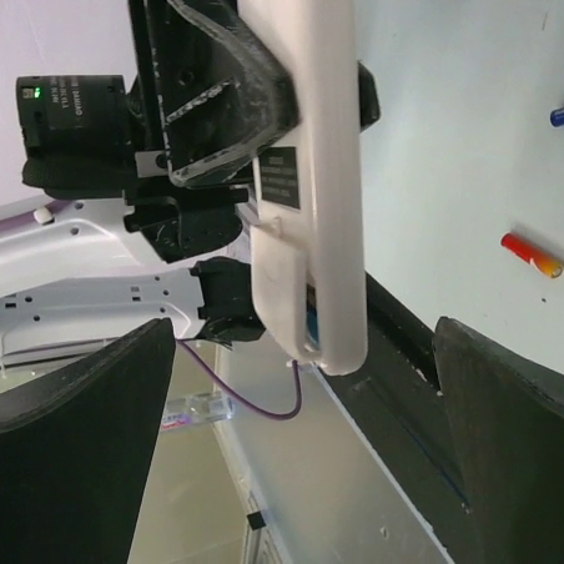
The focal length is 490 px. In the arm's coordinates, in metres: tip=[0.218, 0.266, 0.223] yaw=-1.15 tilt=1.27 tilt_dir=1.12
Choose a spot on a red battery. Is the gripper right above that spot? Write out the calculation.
Red battery: at (549, 265)
Spot straight below the gripper: (303, 322)
Error right in the picture ≈ -0.070 m, ignoring height (the point only appears right of the landing spot because of the viewpoint)
Error up in the picture ≈ 0.007 m
Picture right, in the arm's axes = (cos(yaw), sin(yaw)) = (cos(-1.15), sin(-1.15)) = (0.408, -0.913)
Picture up, in the arm's axes = (-sin(yaw), cos(yaw)) = (0.913, 0.408)
Move = error right · picture right + error up · picture up = -0.070 · (0.408, -0.913) + 0.007 · (0.913, 0.408) = (-0.022, 0.067) m
Target = tip + move = (0.218, 0.266) + (-0.022, 0.067) = (0.196, 0.333) m
Distance to move = √((-0.022)² + 0.067²) = 0.071 m
Lined up (within 0.02 m)? 0.071 ≥ 0.02, so no
